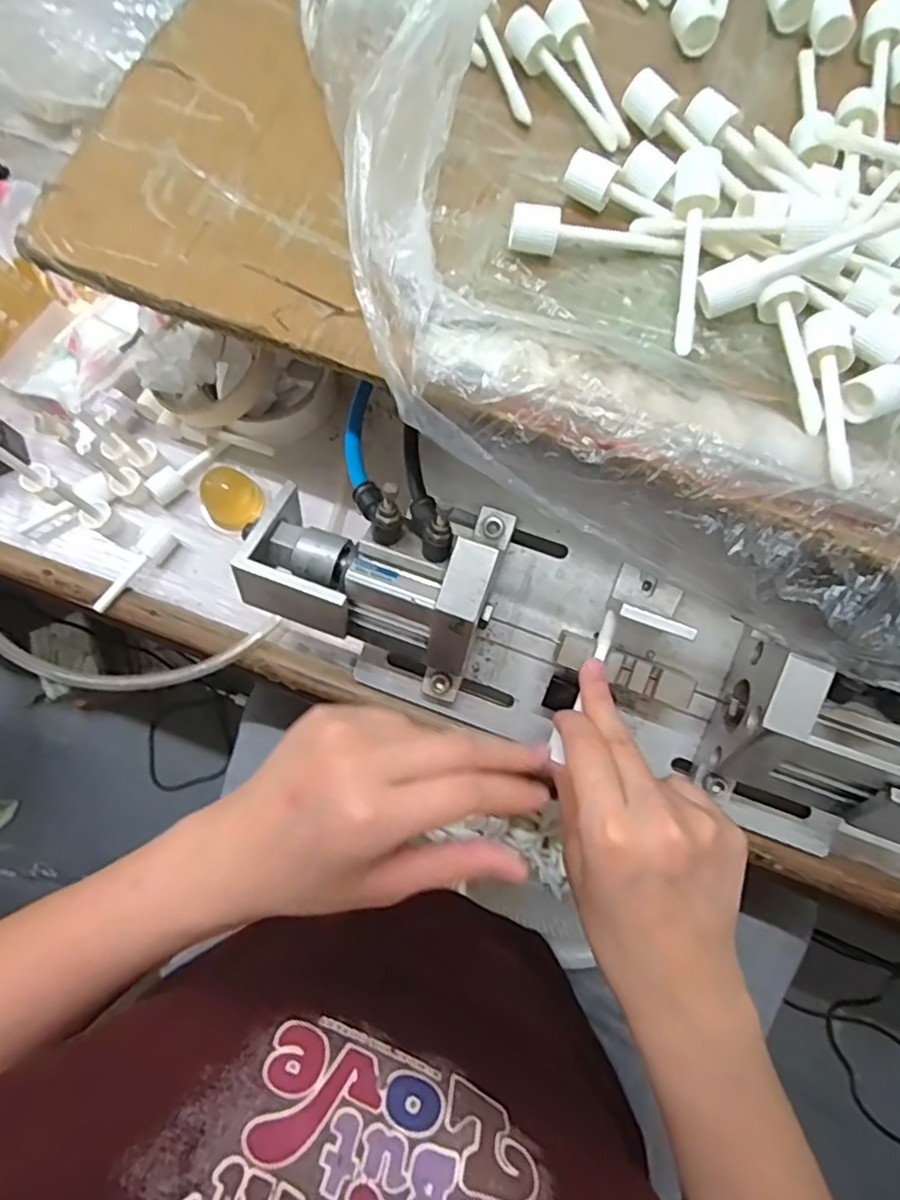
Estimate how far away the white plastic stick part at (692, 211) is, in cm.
27.5
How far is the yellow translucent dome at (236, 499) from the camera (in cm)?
40.8
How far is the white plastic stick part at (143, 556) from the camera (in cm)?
40.9
